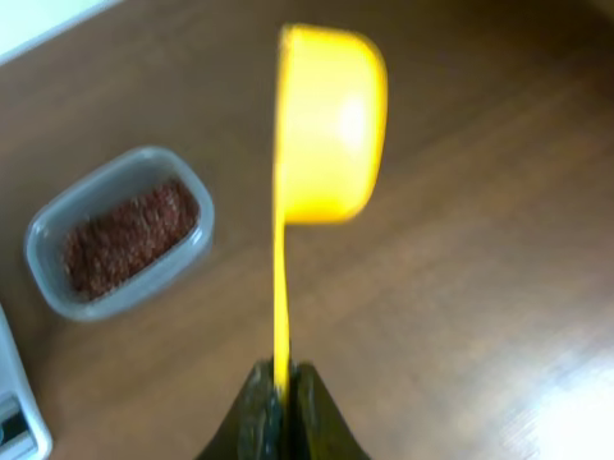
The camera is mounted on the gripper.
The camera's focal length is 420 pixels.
Which is at less depth: the point at (486, 299) or the point at (527, 124)?
point at (486, 299)
Which sits in front relative to the camera, the point at (436, 151) or the point at (105, 441)?
point at (105, 441)
From where this photo was taken, how far away is the point at (58, 161) (cm)? Just the number.
47.0
Estimate how far from the lens the point at (370, 323) is. (in cm) Just the number.
38.6
Compute the norm of the vector from the point at (370, 323) to the point at (486, 299). (in cm) Just the number.
10.9
